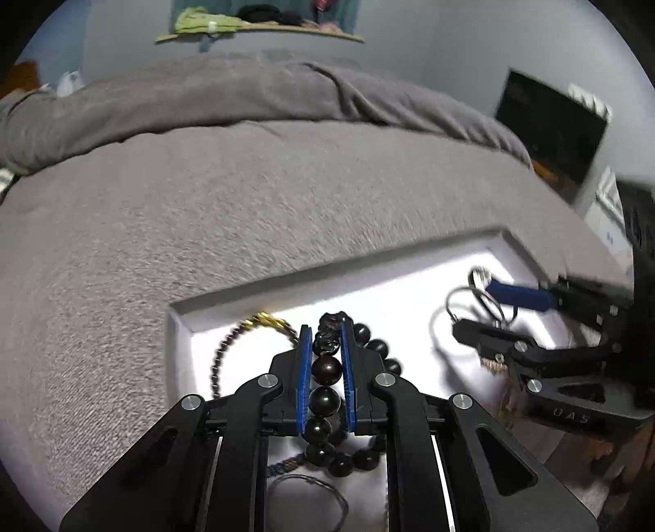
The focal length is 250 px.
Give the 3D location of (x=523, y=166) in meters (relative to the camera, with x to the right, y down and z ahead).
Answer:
(0.617, -0.329, 0.567)

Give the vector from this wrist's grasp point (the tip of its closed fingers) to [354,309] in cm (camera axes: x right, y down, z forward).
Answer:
(1.8, -0.9, 4.0)

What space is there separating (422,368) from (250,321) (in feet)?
0.375

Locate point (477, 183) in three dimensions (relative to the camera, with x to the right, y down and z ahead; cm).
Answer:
(26.1, -15.2, 36.4)

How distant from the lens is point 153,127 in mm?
347

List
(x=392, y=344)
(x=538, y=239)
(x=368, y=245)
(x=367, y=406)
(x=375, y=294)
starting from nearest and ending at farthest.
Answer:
(x=367, y=406)
(x=392, y=344)
(x=375, y=294)
(x=368, y=245)
(x=538, y=239)

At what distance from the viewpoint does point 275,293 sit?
0.488ft

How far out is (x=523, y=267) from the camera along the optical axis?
0.195 m

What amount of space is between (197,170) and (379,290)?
0.264m

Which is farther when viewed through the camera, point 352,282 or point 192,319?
point 352,282

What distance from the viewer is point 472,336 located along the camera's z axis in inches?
5.01

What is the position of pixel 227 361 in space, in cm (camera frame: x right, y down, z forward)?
(-6.0, 5.4, 13.5)

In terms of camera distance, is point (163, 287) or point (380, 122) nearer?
point (163, 287)

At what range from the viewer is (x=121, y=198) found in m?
0.222

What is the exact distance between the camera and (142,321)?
13.8cm

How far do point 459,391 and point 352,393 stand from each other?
0.110m

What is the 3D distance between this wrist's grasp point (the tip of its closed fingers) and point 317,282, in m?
0.039

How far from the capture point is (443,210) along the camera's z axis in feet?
0.914

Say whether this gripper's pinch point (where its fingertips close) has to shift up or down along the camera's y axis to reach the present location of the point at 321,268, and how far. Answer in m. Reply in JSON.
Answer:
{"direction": "up", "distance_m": 0.036}

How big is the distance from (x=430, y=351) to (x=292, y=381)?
113 millimetres

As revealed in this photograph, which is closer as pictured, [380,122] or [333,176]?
[333,176]

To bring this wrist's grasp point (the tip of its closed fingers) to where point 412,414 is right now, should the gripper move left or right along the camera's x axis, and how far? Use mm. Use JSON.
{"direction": "right", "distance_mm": 24}

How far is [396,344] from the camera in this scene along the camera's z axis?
0.516 ft

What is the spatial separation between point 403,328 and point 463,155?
1.599 ft

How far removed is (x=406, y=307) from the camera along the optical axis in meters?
0.176

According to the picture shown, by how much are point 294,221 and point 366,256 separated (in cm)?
9.3

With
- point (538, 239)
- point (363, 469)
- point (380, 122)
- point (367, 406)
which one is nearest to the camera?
point (367, 406)
